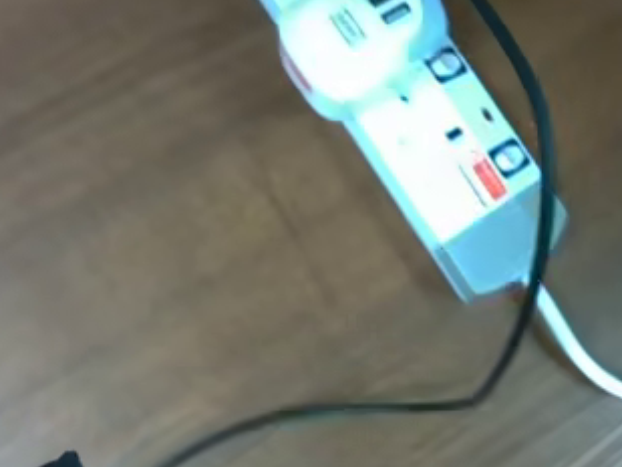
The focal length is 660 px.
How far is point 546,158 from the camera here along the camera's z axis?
0.319 meters

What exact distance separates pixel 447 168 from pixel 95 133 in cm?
16.4

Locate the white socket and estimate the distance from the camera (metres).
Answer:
(407, 107), 0.299 metres

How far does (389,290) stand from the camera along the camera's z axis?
12.17 inches

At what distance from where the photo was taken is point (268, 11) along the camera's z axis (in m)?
0.327

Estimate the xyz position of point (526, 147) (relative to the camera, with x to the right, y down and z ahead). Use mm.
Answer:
(111, -44, 325)

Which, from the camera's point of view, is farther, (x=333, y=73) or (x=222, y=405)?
(x=222, y=405)

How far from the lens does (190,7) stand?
0.334 metres

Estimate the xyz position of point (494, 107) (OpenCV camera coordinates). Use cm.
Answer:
(8.9, -6.1, 31.0)

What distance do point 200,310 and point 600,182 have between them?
0.209 meters

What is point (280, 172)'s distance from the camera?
1.047 ft

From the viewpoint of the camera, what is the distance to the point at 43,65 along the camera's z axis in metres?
0.326

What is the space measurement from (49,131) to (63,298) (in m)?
0.078

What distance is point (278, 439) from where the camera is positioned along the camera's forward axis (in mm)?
295

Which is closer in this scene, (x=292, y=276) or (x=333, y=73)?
(x=333, y=73)

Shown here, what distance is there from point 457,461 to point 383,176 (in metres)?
0.139

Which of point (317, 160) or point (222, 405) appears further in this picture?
point (317, 160)

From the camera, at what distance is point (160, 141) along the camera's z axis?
0.321 metres

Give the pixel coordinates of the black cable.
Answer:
[540, 103]
